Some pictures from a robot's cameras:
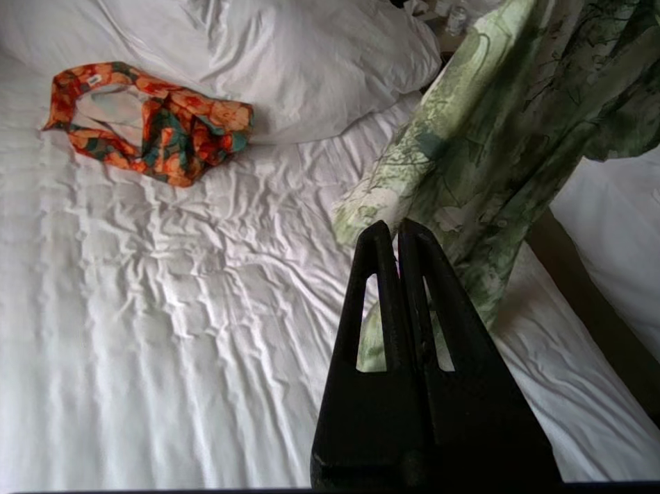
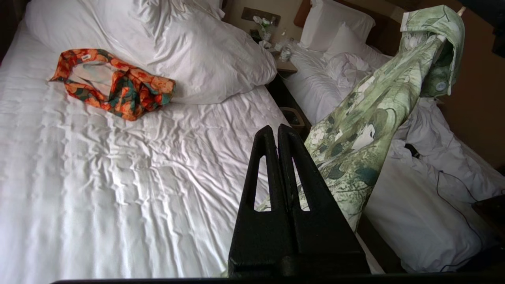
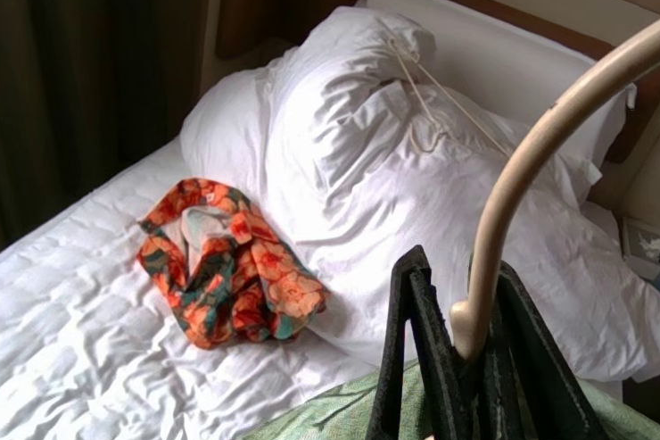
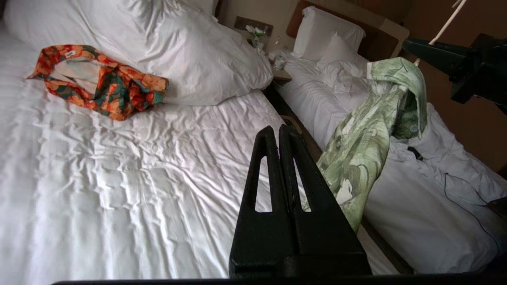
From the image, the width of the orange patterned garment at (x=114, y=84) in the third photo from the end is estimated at 205 mm.
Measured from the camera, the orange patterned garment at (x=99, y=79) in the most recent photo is 854 mm away.
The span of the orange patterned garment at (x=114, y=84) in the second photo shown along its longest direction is 429 mm.
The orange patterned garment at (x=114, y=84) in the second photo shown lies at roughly 932 mm from the camera.
